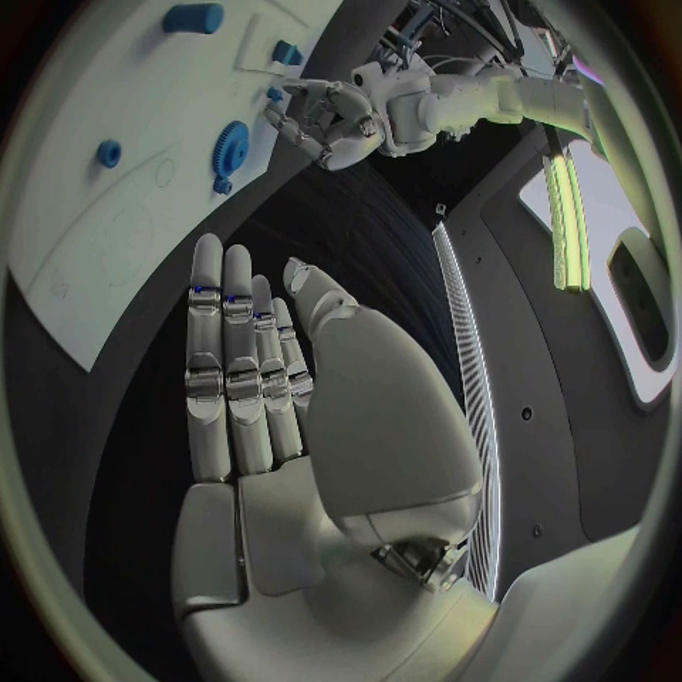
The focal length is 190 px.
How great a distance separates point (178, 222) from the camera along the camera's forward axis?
16.2cm

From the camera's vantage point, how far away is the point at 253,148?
0.750 feet

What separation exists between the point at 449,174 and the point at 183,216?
3.244 meters

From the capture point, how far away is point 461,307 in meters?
1.921

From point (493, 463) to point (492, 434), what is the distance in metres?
0.204

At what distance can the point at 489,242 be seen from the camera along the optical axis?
1694mm

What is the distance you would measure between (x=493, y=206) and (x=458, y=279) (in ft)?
3.101

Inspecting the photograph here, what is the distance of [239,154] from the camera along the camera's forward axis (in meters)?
0.180

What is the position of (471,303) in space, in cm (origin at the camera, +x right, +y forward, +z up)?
(150.0, 179.8, 32.6)

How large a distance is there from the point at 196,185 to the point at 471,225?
2952mm

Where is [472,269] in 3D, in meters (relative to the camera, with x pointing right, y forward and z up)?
(1.631, 1.883, 0.677)

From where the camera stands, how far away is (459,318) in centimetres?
189.1

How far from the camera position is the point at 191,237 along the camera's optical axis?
21.8 cm

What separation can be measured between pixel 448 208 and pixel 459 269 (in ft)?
3.418

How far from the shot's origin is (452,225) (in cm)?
239.5

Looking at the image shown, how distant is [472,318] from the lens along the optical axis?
1.726 metres

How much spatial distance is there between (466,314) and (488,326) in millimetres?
315

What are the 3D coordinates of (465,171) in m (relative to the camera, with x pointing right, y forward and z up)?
(1.901, 2.000, 1.987)
